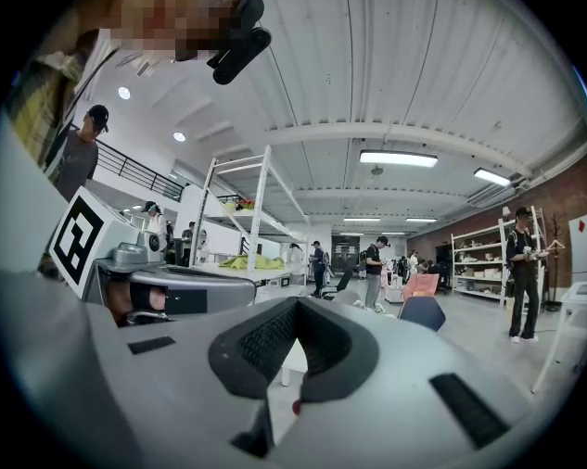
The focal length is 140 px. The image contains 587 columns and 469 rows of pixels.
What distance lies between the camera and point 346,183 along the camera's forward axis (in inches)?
122.13

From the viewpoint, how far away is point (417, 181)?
2.349 m

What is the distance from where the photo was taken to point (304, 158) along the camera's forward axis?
2467mm

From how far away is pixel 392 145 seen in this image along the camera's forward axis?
66.77 inches

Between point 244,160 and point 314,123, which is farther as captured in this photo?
point 314,123

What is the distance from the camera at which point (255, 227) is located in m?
0.922

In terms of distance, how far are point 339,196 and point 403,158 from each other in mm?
1927

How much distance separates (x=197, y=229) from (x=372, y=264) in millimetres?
2989

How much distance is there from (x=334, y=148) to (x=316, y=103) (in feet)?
2.871

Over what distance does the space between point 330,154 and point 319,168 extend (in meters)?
0.478

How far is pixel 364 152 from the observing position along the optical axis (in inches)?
63.38

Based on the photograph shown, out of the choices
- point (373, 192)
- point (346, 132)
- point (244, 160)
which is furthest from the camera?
point (373, 192)

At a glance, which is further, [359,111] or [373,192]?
[373,192]

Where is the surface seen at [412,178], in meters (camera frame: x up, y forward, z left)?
(1.192, 2.325, -2.548)

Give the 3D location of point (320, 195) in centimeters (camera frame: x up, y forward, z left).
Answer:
(102.9, 352.2, -70.1)

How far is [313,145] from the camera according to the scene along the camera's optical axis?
2084 millimetres

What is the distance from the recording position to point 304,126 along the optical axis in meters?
1.665

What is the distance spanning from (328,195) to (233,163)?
9.140 feet

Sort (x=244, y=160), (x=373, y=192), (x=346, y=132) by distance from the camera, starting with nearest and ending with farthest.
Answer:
(x=244, y=160), (x=346, y=132), (x=373, y=192)

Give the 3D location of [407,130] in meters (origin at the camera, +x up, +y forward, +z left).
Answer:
(1.383, 1.265, -1.520)

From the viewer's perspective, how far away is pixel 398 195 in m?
2.931

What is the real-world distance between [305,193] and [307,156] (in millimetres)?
1307

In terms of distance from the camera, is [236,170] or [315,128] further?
[315,128]
